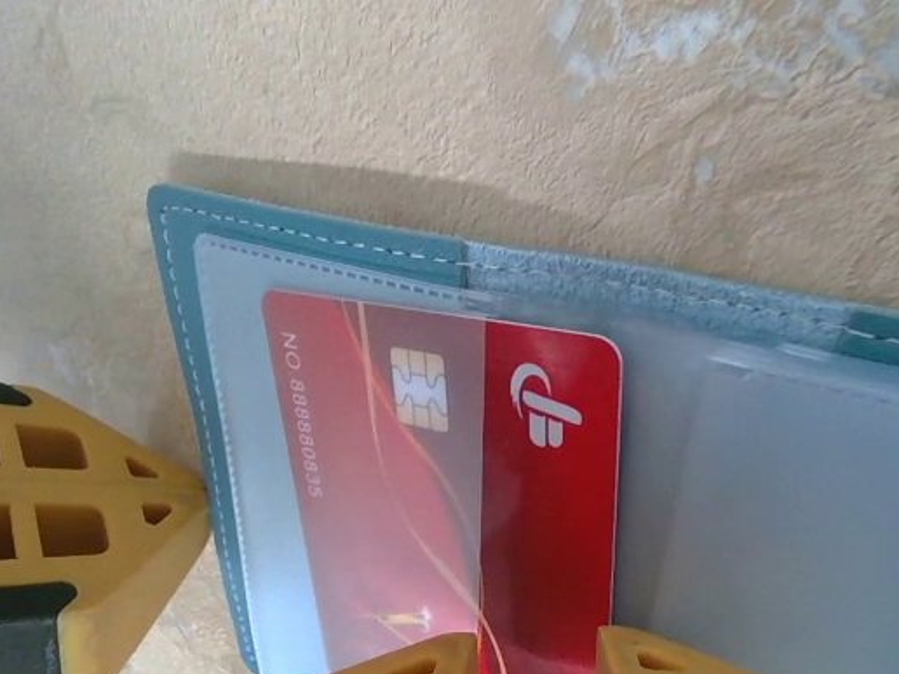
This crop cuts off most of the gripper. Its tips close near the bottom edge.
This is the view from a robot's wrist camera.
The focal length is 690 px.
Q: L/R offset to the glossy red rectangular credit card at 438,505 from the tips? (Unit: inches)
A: That's 0.6 in left.
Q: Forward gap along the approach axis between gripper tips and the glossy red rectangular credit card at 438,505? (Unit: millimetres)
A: Looks like 15 mm.
